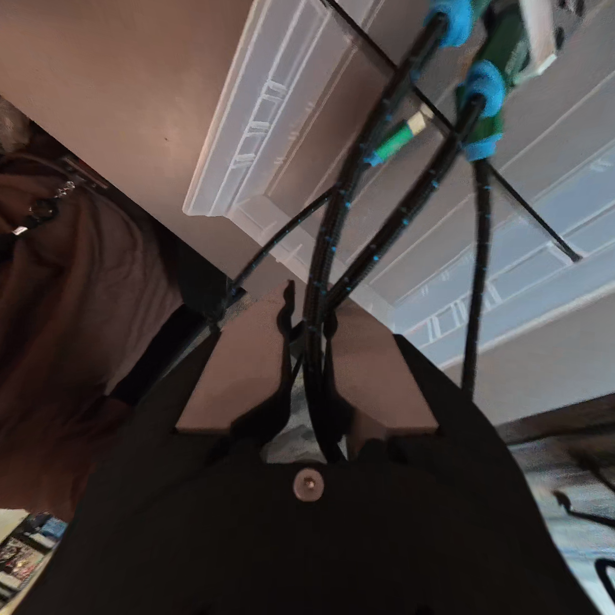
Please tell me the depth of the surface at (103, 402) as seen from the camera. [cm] Depth: 38.0 centimeters.
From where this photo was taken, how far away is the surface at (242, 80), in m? Its depth is about 0.135 meters.
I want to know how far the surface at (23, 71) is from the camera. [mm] It's 269 millimeters away.
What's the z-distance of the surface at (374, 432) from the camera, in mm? The surface at (374, 432) sits about 65 millimeters away.
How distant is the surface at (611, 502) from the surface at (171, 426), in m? About 2.298 meters.
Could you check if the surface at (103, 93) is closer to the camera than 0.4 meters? yes
